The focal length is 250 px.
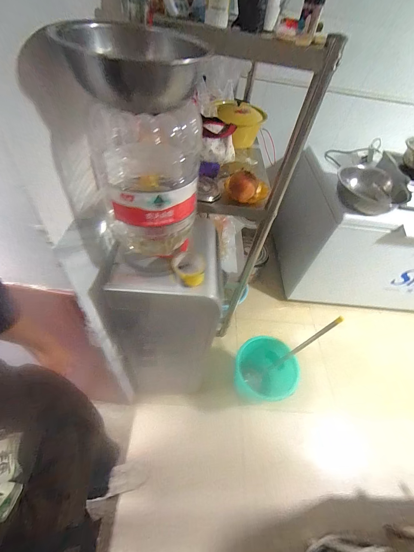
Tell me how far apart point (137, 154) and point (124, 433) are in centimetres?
134.4

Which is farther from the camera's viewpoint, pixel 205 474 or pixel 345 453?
pixel 345 453

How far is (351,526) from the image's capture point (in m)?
1.162

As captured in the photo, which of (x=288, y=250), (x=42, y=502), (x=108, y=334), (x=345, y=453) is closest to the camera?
(x=42, y=502)

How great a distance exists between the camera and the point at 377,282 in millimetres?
1726

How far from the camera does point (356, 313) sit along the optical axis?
77.33 inches

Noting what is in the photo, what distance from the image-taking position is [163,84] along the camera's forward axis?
1.318ft

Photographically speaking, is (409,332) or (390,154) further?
(409,332)

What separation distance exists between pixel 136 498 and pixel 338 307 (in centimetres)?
175.9

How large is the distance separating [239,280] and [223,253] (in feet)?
0.571

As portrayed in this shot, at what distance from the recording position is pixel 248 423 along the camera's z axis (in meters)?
1.407

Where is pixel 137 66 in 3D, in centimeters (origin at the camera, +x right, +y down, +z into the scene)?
(-9.8, -29.7, 35.5)

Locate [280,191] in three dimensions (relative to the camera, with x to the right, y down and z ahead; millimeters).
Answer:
(251, -288, 855)

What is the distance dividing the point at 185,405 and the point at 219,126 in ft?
4.622

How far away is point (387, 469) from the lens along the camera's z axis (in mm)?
1344

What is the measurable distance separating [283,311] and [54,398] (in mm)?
1655

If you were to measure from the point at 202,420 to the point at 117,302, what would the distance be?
3.334ft

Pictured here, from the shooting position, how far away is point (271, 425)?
1439 mm

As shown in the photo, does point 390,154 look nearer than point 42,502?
No

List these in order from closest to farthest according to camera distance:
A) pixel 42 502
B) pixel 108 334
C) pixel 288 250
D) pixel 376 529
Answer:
pixel 42 502 < pixel 108 334 < pixel 376 529 < pixel 288 250

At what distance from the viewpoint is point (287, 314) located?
1881 mm

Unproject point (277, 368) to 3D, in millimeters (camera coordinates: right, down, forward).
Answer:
(404, 532, 1441)

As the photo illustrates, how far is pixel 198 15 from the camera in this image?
0.546m
